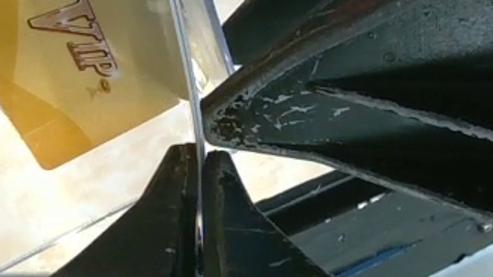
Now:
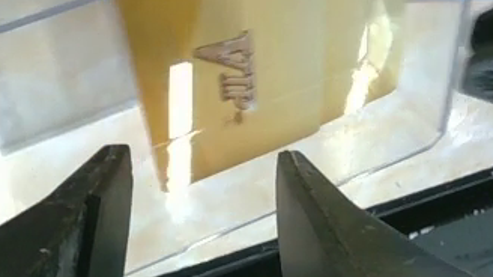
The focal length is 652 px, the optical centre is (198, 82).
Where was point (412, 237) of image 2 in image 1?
[361, 207]
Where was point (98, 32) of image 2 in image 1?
out of view
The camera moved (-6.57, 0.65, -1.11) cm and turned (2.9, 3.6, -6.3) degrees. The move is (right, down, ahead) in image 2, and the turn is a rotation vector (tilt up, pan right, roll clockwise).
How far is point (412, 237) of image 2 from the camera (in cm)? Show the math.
Match in image 1: (361, 207)
Lens distortion: small
Without the rotation = (361, 207) rotated by (-2.9, -3.6, 6.3) degrees = (303, 255)
Shift in x = 303 − 412 = -109 px
Pixels from centre = 303 − 198 = 105 px
Depth = (focal length × move right − pixels from centre × move ahead) / shift = (652 × (-6.57) − 105 × (-1.11)) / (-109) = (-4283.64 − (-116.55)) / (-109) = -4167.09 / (-109) = 38.2 cm
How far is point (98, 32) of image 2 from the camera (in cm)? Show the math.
Match in image 1: out of view, so can't triangulate
Depth by eye ≈ 20.3 cm
